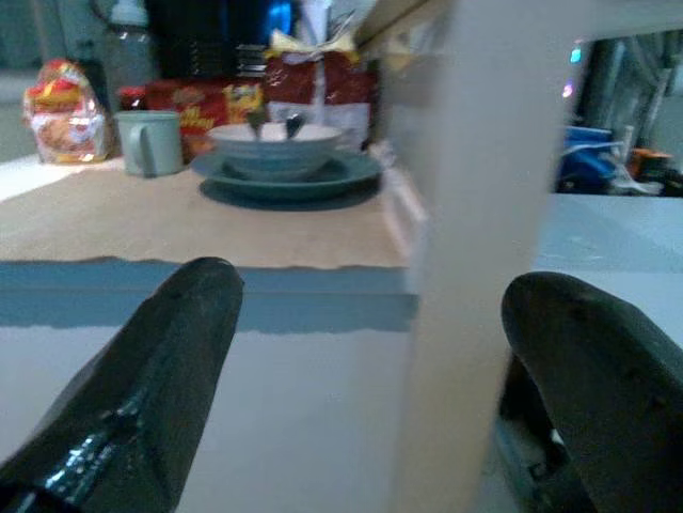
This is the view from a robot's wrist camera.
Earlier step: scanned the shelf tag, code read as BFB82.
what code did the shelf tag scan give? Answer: The shelf tag code was BFB82.
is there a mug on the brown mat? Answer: Yes, a light green mug is standing on it.
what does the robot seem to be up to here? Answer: Probably handling dishes on a table
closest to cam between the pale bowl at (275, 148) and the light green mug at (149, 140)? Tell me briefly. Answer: The pale bowl is closest.
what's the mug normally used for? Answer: Drinking hot beverages
